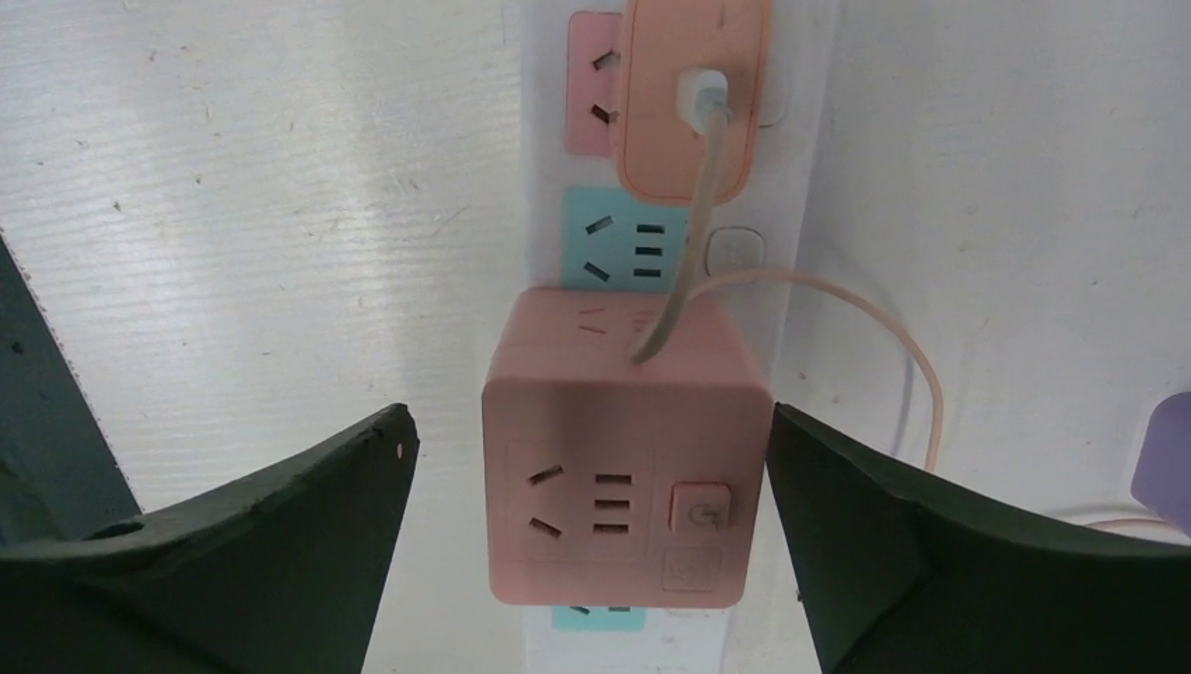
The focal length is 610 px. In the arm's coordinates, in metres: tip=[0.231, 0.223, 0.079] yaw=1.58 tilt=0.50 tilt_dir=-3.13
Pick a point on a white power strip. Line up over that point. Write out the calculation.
White power strip: at (672, 642)
Spot straight below the gripper: (588, 405)
Gap right in the image: about 0.031 m
Gap up in the image: about -0.116 m
Image right, in the arm's axes = (cos(yaw), sin(yaw)) = (cos(1.58), sin(1.58)) = (-0.009, 1.000)
Image up, in the arm's axes = (-sin(yaw), cos(yaw)) = (-1.000, -0.009)
Move = gap right * image right + gap up * image up = 0.031 * (-0.009, 1.000) + (-0.116) * (-1.000, -0.009) = (0.116, 0.032) m
Target = tip + move = (0.231, 0.223) + (0.116, 0.032) = (0.347, 0.255) m
Length of the move = sqrt(0.116^2 + 0.032^2) = 0.120 m
Already lined up (within 0.02 m)? 0.120 >= 0.02, so no
